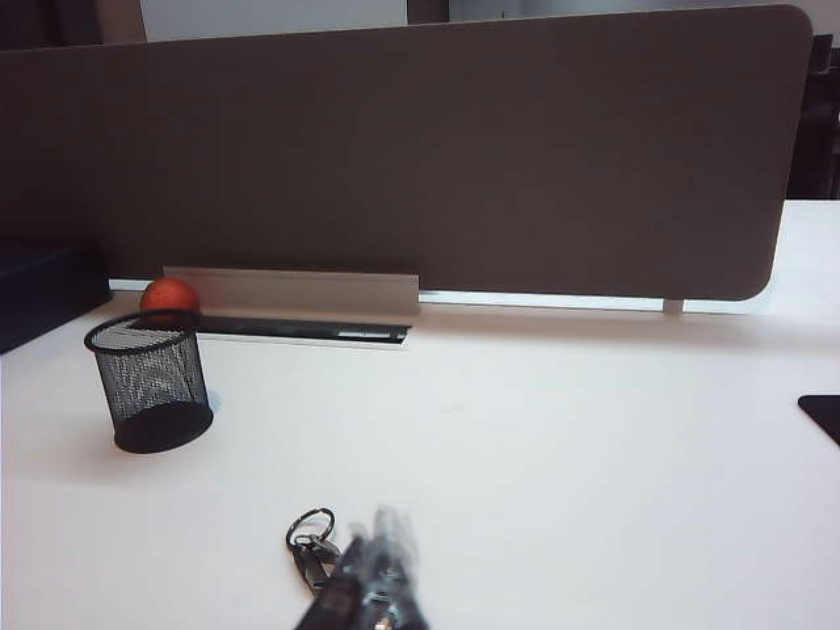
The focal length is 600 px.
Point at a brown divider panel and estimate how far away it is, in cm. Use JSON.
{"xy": [433, 158], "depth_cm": 72.8}
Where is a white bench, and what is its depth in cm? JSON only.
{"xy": [591, 446], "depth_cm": 49.5}
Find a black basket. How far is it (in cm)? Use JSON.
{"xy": [151, 383], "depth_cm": 49.8}
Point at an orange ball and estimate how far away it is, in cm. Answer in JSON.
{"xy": [168, 297], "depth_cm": 77.7}
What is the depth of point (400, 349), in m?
0.69
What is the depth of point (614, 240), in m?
0.73
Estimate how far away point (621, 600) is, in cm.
35.0
